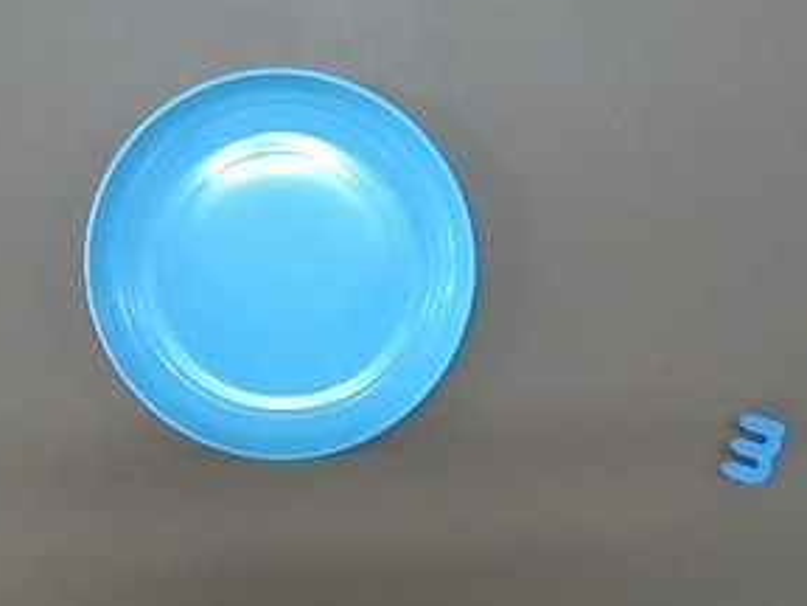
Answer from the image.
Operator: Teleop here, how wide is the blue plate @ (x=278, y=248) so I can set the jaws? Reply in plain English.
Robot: The estimated width of the blue plate @ (x=278, y=248) is 0.196 metres.
